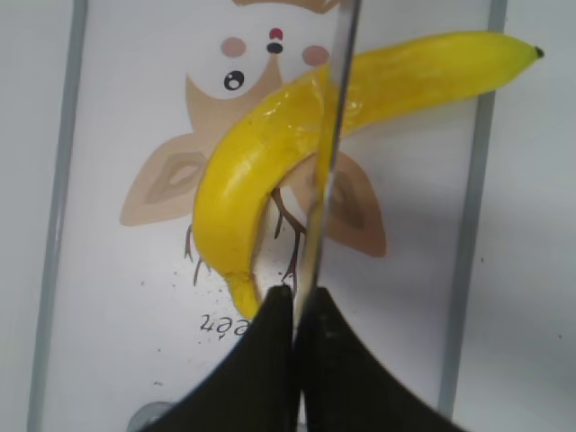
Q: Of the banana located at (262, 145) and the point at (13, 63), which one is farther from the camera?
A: The point at (13, 63)
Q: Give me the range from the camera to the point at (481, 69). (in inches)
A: 7.7 in
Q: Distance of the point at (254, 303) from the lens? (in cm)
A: 22.1 cm
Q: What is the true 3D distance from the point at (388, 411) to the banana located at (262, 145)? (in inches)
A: 5.7 in
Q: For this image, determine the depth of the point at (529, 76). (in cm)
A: 22.6 cm
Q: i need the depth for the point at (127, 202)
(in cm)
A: 23.3 cm
